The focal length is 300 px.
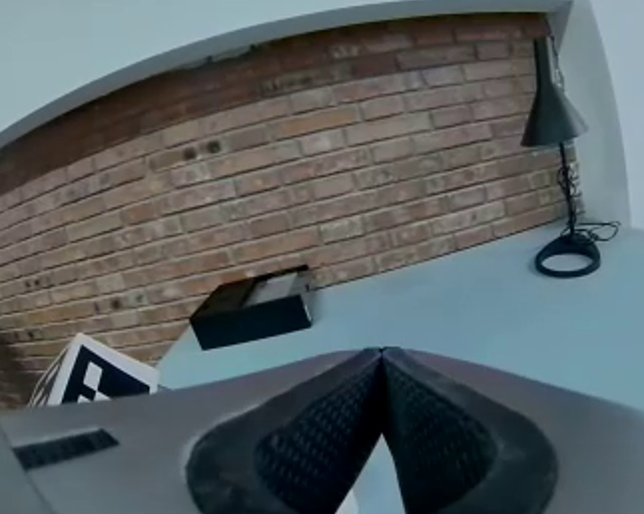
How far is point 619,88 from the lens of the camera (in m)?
0.47

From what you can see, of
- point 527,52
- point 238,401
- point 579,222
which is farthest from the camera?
point 579,222

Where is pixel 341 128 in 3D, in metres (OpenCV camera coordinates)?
(0.044, -0.332, 0.732)

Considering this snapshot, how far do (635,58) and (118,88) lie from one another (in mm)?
1450

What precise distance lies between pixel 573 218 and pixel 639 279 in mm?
244

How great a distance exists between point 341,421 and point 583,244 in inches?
28.97

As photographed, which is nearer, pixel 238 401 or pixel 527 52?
pixel 238 401

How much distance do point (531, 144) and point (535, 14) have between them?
58.9 cm

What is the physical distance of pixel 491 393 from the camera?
6.9 centimetres

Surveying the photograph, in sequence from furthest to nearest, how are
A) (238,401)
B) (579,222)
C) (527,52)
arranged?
1. (579,222)
2. (527,52)
3. (238,401)

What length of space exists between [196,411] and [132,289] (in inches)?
38.54

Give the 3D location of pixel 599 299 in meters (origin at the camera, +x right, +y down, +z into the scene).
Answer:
(0.461, 0.096, 0.384)

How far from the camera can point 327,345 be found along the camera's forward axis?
574 millimetres

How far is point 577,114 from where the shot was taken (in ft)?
1.37

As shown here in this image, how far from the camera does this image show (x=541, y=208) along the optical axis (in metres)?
0.76

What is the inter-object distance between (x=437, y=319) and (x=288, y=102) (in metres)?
0.63

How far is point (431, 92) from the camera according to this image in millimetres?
690

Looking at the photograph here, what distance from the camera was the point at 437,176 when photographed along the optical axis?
0.75 m

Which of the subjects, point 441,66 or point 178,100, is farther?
point 178,100

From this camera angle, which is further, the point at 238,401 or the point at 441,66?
the point at 441,66

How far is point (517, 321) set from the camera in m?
0.44

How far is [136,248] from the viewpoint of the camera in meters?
0.84

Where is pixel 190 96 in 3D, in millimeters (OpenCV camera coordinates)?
(-369, -410, 723)
